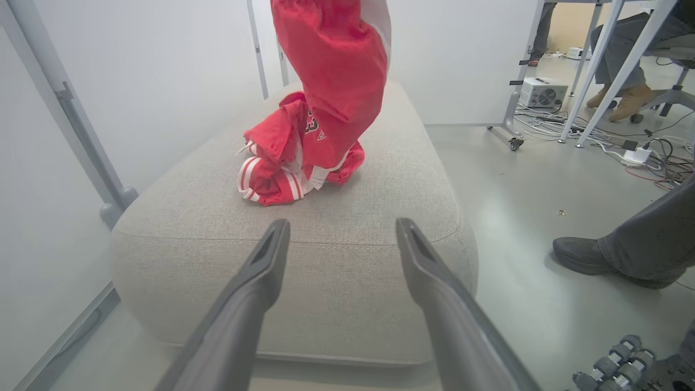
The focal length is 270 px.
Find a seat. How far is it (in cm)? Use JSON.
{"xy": [326, 261], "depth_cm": 32.8}
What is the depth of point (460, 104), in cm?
138.5
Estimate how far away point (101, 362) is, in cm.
51.7
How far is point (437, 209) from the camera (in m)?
0.358
